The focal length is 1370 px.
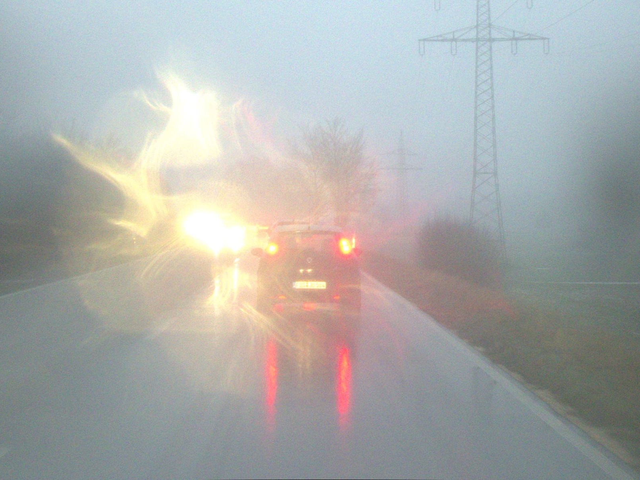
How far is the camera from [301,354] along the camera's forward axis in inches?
815

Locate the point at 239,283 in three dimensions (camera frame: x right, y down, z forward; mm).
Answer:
(-1208, 642, 20674)

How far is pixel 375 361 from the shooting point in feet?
67.8

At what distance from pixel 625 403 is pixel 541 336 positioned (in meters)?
5.96

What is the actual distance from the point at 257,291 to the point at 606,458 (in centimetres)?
1223

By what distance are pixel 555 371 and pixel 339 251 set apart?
7616mm

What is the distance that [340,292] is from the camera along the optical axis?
20.7m

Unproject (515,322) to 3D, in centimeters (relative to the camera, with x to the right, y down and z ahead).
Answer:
(273, 114, 1913)

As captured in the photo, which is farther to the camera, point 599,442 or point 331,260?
point 331,260

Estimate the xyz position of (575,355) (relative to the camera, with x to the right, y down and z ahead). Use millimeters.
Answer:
(2638, 1186, 14152)

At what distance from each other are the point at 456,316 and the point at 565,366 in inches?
301

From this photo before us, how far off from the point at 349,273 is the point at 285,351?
152 cm

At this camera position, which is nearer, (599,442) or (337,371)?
(599,442)

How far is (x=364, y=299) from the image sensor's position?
20.7 meters

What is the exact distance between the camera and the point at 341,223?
824 inches

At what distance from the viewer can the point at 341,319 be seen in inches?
815

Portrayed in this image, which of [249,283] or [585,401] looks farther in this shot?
[249,283]

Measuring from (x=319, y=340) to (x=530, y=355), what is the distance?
236 inches

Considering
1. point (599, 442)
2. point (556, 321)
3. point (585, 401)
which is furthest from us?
point (556, 321)

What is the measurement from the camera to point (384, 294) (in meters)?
20.7

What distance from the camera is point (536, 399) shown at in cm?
1193

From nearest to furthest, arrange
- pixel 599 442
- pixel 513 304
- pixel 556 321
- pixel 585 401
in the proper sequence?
pixel 599 442 < pixel 585 401 < pixel 556 321 < pixel 513 304

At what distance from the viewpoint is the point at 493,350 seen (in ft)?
53.4
